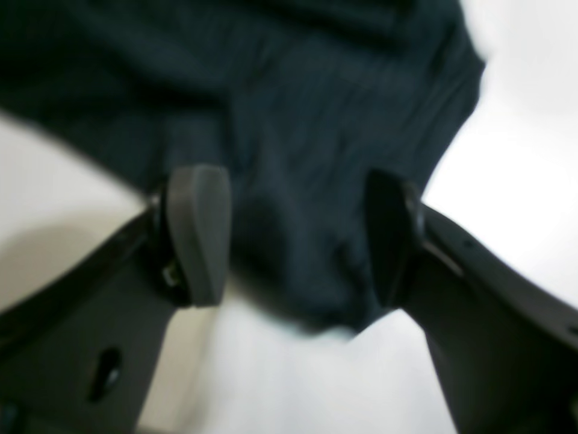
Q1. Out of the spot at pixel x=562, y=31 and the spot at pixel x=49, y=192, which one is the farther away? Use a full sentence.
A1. Of the spot at pixel x=562, y=31 and the spot at pixel x=49, y=192, the one farther from the camera is the spot at pixel x=562, y=31.

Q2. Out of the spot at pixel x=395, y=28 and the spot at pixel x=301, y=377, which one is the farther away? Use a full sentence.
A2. Of the spot at pixel x=395, y=28 and the spot at pixel x=301, y=377, the one farther from the camera is the spot at pixel x=395, y=28.

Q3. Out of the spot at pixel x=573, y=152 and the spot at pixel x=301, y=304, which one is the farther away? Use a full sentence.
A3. Of the spot at pixel x=573, y=152 and the spot at pixel x=301, y=304, the one farther from the camera is the spot at pixel x=573, y=152.

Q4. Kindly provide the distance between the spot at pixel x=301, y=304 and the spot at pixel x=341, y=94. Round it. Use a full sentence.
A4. distance from the spot at pixel x=301, y=304 to the spot at pixel x=341, y=94 is roughly 11 cm

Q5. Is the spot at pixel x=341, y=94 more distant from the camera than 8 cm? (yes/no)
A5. yes

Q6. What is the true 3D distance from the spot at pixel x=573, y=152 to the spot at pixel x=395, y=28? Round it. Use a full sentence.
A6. The spot at pixel x=573, y=152 and the spot at pixel x=395, y=28 sit about 14 cm from each other.

